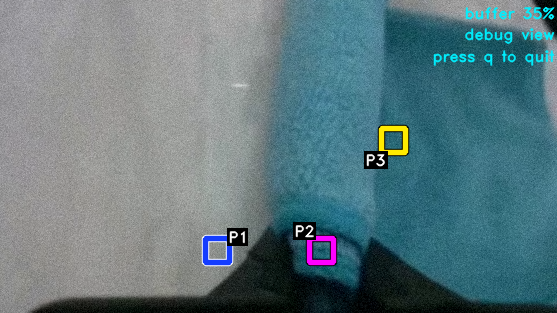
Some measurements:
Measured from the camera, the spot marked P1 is 118 millimeters away.
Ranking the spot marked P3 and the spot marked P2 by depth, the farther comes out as the spot marked P3.
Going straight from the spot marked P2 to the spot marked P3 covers 98 millimeters.
